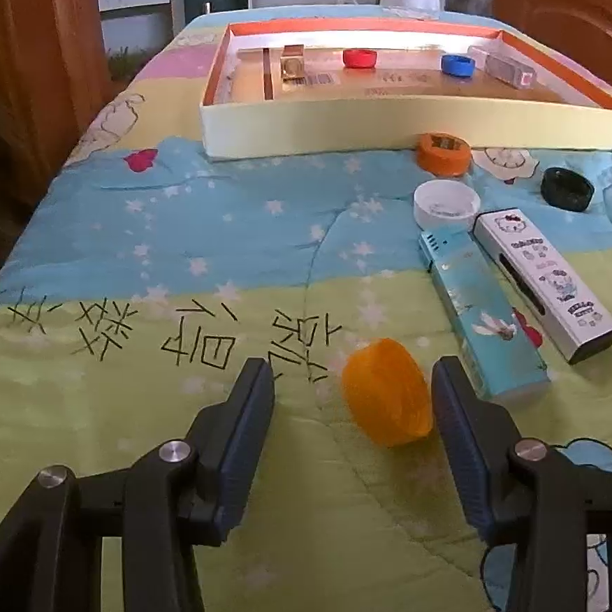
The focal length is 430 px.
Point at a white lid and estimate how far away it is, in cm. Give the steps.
Location: (443, 202)
Opposite edges: (413, 204), (480, 204)
Size in pixels = 480 - 413 = 67 px
Real size ~ 3.1 cm
Depth = focal length * real size / size in pixels = 430 * 3.1 / 67 = 19.9 cm
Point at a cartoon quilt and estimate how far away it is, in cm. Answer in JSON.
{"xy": [159, 265], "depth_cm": 16.3}
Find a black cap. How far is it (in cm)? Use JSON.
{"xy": [567, 189], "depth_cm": 21.4}
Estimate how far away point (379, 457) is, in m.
0.113
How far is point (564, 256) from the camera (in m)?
0.182
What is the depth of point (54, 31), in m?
0.208
